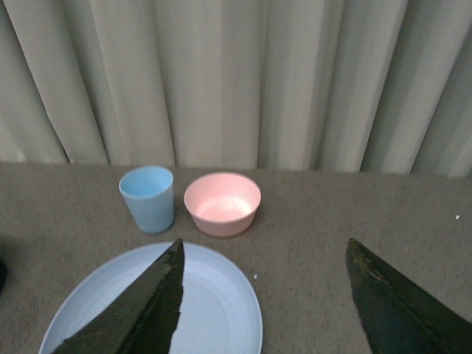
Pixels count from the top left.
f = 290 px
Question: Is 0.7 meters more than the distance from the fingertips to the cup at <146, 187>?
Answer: yep

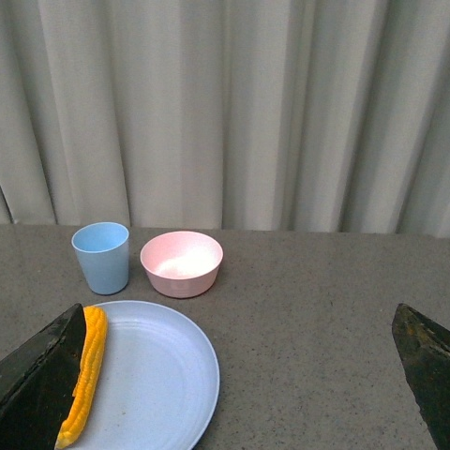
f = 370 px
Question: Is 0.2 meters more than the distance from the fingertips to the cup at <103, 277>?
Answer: nope

